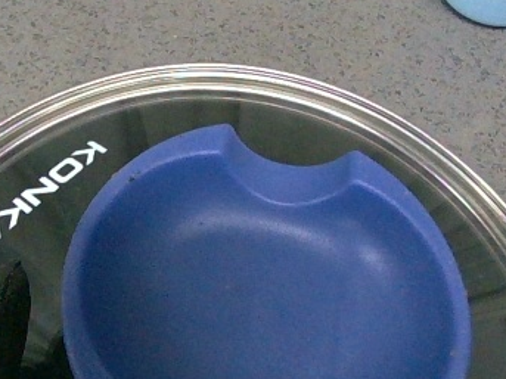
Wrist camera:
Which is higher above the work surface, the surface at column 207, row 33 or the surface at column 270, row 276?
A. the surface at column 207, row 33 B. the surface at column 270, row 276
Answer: B. the surface at column 270, row 276
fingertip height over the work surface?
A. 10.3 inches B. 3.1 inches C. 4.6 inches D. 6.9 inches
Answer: C. 4.6 inches
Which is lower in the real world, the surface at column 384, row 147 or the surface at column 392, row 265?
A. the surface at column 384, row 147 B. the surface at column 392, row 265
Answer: A. the surface at column 384, row 147
